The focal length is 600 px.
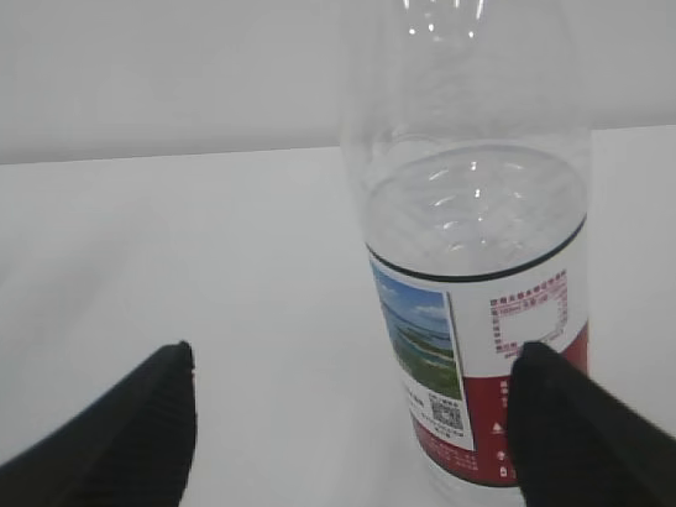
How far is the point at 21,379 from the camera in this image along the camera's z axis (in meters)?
0.35

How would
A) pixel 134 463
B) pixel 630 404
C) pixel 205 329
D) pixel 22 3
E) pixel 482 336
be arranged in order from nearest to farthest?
pixel 134 463 < pixel 482 336 < pixel 630 404 < pixel 205 329 < pixel 22 3

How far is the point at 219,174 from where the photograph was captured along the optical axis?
1.586ft

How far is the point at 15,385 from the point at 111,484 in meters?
0.30

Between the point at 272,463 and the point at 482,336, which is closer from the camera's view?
the point at 482,336

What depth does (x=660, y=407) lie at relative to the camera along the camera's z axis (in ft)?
0.79

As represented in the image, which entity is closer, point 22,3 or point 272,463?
point 272,463

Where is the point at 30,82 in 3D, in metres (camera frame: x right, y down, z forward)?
(-0.265, -0.148, 0.531)

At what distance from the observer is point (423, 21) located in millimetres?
406

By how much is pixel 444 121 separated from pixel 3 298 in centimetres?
33.0

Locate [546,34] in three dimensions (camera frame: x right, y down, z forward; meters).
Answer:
(0.136, -0.143, 0.390)

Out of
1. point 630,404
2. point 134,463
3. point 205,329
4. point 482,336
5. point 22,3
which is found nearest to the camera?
point 134,463

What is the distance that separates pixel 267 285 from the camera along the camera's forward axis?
361 millimetres

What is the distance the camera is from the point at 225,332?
337 millimetres

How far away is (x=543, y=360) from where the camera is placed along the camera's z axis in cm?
10.2

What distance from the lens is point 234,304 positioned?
13.93 inches

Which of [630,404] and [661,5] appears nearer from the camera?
[630,404]

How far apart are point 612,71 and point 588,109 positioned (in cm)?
3.0

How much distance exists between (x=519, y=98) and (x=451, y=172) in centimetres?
28.3

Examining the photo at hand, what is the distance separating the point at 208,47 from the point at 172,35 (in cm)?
2.9

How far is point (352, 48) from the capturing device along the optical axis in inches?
17.07

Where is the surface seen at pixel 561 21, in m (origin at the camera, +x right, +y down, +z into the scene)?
(0.143, -0.148, 0.384)

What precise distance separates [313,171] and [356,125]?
54 millimetres
